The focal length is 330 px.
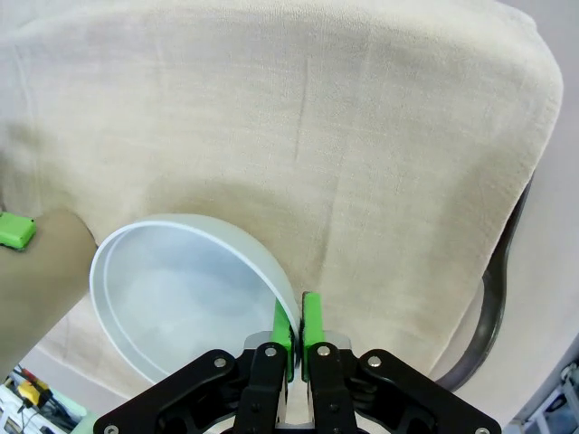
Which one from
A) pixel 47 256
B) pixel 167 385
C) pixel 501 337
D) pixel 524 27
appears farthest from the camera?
pixel 501 337

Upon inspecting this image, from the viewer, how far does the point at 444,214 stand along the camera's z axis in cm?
15.7

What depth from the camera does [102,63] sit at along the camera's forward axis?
0.512 feet

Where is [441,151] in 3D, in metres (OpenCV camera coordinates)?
(0.073, -0.035, 0.146)

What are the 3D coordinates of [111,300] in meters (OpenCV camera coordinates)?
(-0.099, 0.042, 0.160)

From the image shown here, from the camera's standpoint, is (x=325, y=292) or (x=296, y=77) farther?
(x=325, y=292)

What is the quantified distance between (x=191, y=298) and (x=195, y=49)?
5.26 inches

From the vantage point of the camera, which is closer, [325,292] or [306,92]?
[306,92]

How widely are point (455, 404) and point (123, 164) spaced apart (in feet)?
0.653

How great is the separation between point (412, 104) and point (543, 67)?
0.070 meters

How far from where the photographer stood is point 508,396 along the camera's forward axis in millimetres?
203

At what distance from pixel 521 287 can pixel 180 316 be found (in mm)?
208

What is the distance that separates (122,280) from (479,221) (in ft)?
0.615

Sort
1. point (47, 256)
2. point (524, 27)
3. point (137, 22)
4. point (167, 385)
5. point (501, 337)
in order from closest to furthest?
point (167, 385) < point (524, 27) < point (137, 22) < point (47, 256) < point (501, 337)

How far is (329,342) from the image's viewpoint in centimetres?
11.6

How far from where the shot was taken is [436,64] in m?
0.120

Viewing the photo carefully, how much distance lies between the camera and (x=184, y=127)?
0.538ft

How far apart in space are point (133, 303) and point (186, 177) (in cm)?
7.7

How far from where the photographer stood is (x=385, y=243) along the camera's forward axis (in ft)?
0.555

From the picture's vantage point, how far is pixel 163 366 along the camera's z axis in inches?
6.73

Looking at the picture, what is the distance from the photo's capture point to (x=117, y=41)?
143 millimetres

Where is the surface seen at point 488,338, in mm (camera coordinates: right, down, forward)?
(104, 60, 143)

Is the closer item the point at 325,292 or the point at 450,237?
the point at 450,237
